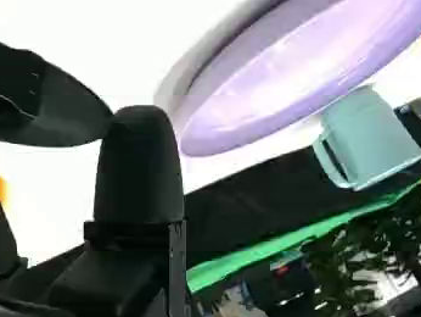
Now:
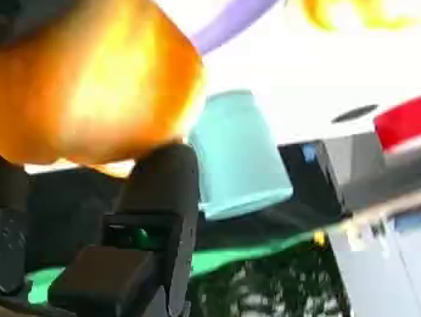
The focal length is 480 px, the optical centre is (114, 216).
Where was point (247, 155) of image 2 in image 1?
[382, 136]
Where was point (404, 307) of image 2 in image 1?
out of view
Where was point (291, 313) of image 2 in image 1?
[405, 262]
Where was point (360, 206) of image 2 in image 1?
out of view
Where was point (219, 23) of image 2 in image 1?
[367, 63]
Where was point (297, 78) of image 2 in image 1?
[405, 65]
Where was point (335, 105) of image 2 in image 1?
out of view
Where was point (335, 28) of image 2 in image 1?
out of view
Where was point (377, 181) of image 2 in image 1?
out of view
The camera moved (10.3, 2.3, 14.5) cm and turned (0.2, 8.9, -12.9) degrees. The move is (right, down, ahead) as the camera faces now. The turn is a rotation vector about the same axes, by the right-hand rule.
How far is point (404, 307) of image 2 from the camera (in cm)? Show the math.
Match in image 1: out of view, so can't triangulate
Depth ≈ 213.6 cm
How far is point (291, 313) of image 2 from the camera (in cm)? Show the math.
Match in image 1: (405, 262)
Lens distortion: small
With the camera's turn undone = (405, 262) rotated by (-0.2, -8.9, 12.9) degrees = (296, 311)
Disparity in x = 296 - 291 = 5 px, too small to triangulate
Depth ≈ 406.1 cm
